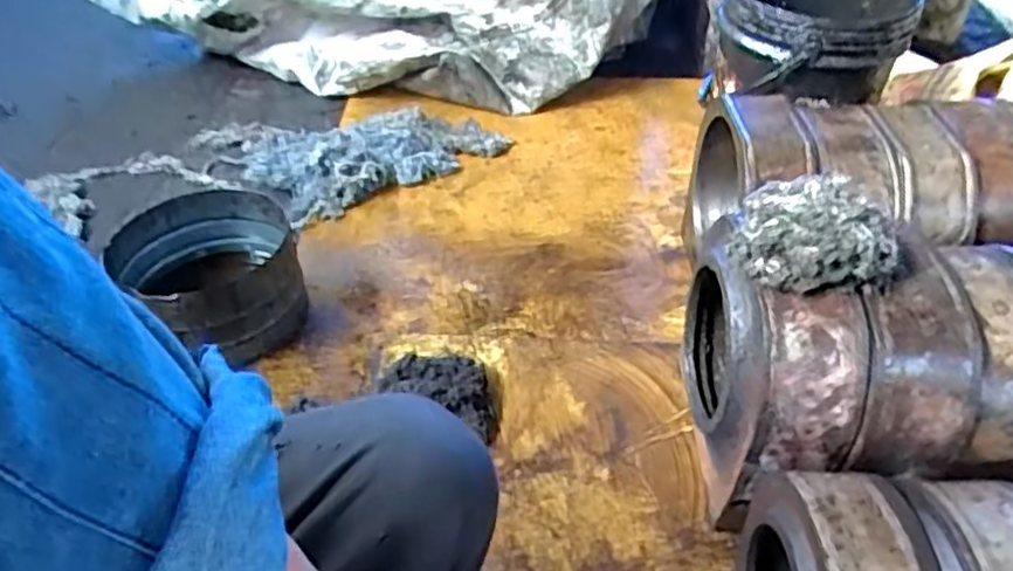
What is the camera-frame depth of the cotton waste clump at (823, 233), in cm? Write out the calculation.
Opposite edges: (726, 246), (899, 245)
True size across the line of sight ≈ 16.8 cm
Apparent size = √((899 − 726)² + (246 − 245)²) = 173 px
Focal length ≈ 740 px
Depth = focal length × true size ÷ apparent size = 740 × 16.8 ÷ 173 = 71.9 cm
